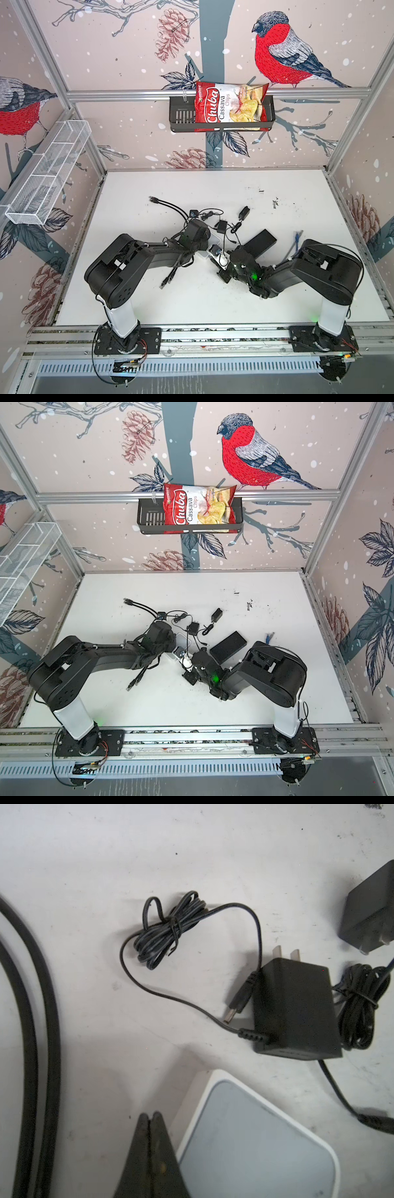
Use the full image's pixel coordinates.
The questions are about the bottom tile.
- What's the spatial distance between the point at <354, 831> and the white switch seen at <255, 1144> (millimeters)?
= 295
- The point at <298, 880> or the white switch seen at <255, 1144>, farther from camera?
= point at <298, 880>
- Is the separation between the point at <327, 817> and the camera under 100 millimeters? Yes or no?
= No.
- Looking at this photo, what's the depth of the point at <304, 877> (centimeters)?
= 21.0
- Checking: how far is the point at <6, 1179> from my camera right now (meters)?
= 0.081
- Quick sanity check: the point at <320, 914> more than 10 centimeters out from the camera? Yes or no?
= Yes.
